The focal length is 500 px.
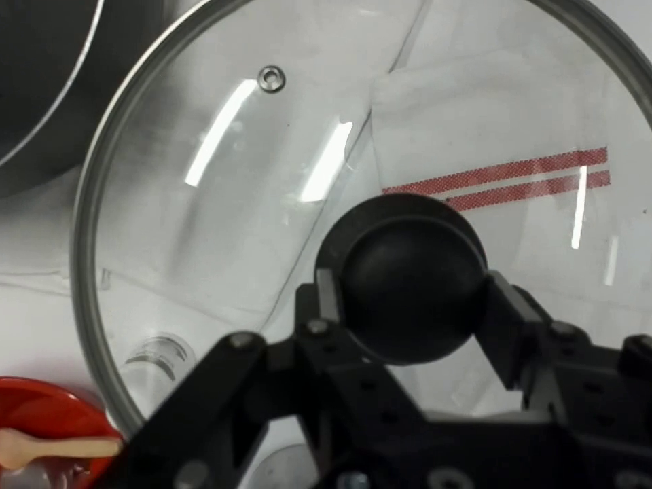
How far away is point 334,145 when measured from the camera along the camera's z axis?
0.317 meters

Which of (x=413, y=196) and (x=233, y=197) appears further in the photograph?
(x=233, y=197)

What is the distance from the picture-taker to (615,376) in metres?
0.103

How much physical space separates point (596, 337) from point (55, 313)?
0.367 meters

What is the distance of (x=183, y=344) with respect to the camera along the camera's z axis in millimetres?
333

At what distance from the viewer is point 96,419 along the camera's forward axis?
1.076ft

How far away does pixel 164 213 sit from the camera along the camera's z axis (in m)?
0.320

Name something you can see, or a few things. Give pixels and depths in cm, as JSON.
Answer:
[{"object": "lid", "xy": [218, 238], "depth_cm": 32.4}]

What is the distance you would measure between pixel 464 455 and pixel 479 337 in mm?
88

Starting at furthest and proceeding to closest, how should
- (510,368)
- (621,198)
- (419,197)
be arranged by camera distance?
(621,198), (419,197), (510,368)

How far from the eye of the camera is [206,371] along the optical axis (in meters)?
0.106

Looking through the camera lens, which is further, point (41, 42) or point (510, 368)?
point (41, 42)

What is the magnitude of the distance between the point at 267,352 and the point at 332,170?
0.217m

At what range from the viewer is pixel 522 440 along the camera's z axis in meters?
0.093

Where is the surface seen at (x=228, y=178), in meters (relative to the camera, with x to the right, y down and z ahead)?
(-0.063, -0.042, 0.318)

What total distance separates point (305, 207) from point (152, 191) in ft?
0.324

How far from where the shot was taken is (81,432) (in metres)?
0.335

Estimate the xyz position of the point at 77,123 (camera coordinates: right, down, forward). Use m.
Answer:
(-0.116, -0.057, 0.230)
